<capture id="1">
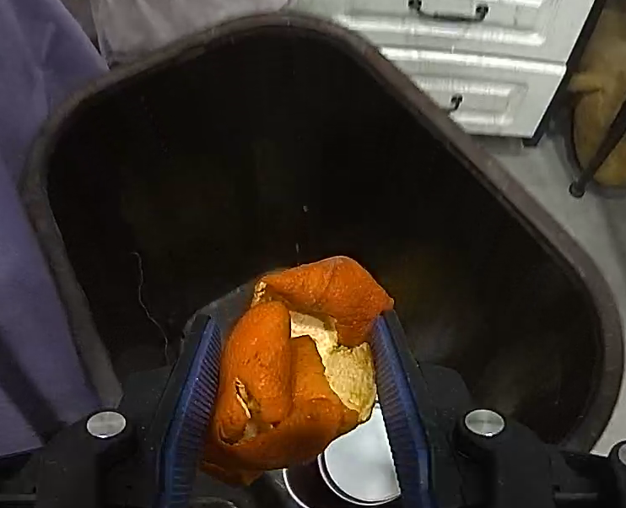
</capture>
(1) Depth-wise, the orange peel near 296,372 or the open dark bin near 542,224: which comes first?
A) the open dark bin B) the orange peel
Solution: B
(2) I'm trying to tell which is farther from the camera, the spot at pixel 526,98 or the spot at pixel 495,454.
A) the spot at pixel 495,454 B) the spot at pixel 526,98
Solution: B
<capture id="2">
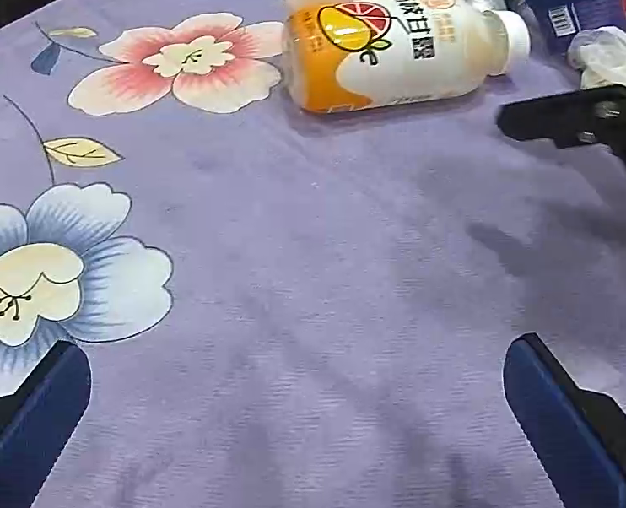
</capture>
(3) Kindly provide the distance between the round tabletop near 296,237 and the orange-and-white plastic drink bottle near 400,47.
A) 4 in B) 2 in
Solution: A
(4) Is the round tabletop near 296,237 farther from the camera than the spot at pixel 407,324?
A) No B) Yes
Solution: B
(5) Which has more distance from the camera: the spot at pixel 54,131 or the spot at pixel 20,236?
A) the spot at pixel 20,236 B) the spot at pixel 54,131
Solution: B
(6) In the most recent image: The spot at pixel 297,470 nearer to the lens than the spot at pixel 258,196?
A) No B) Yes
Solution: B
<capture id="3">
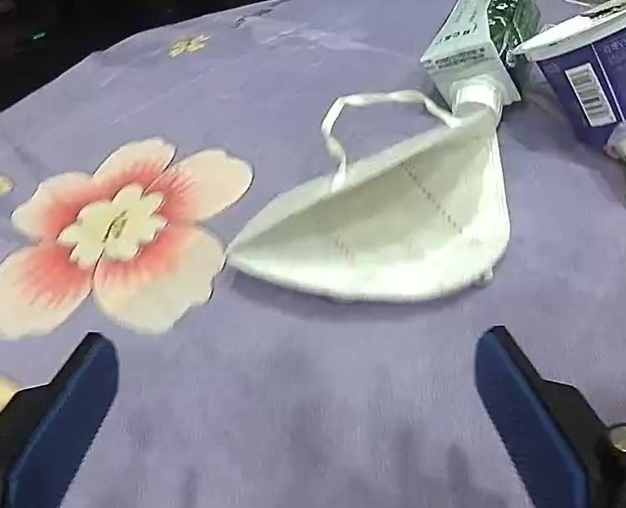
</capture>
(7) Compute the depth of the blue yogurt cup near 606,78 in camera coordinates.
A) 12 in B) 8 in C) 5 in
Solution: B
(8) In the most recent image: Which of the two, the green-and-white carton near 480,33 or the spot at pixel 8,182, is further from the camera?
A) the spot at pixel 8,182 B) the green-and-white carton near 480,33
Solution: A
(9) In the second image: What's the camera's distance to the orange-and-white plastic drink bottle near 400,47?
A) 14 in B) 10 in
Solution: B
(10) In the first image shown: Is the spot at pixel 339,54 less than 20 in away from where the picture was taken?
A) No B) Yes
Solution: B
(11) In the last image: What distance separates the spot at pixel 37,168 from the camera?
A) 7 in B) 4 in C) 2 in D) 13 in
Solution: D
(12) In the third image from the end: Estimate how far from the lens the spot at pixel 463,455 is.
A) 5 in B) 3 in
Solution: B
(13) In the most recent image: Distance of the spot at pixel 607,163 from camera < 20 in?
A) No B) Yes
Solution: B
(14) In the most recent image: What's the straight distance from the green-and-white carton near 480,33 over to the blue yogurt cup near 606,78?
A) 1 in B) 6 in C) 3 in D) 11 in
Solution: C
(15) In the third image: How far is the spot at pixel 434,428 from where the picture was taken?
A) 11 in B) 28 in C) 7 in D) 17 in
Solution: C
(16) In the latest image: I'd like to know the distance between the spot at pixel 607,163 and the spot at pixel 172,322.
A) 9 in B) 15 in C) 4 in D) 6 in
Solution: A
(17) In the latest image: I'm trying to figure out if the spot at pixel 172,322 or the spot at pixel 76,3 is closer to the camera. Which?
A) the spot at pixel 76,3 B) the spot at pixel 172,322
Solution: B
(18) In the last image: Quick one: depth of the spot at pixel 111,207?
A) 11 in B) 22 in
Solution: A
